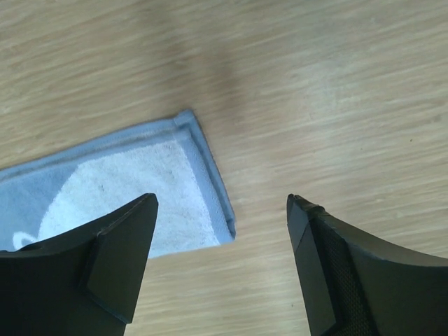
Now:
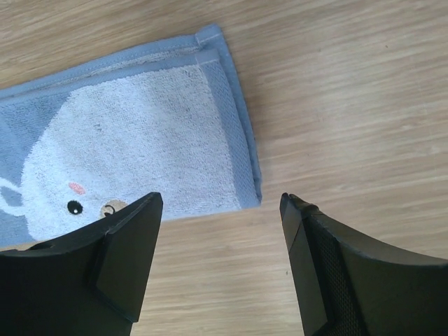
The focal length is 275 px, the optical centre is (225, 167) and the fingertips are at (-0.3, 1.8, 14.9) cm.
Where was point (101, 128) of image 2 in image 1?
[104, 188]
